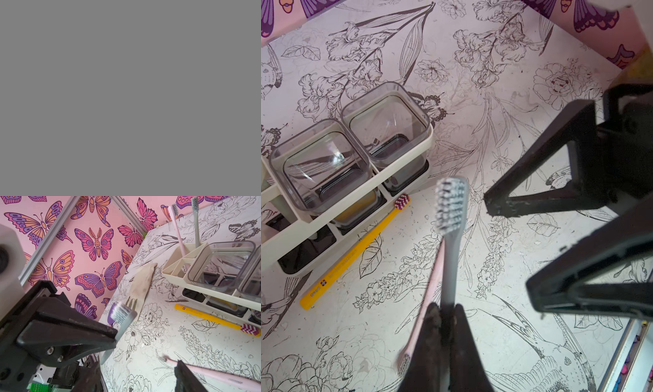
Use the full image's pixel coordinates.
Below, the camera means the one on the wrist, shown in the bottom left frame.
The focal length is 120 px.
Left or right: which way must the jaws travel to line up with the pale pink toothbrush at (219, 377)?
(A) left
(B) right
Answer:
B
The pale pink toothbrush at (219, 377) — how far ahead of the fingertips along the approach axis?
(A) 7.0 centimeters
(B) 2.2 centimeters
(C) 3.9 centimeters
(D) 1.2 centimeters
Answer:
A
